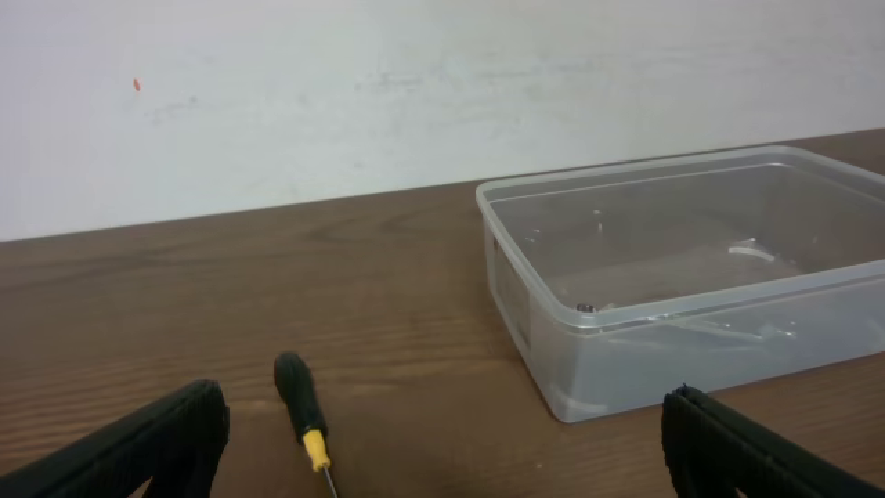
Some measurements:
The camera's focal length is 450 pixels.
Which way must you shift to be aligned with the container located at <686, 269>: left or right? Right
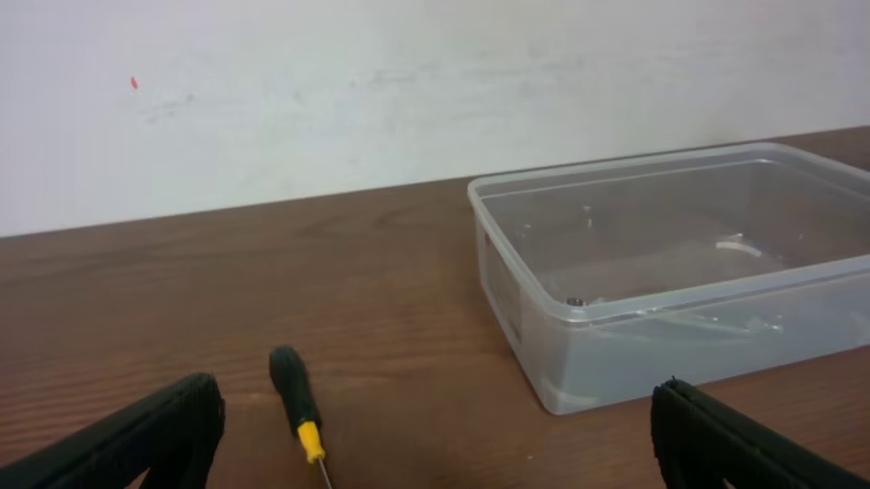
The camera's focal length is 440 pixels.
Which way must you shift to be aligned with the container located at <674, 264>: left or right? Right
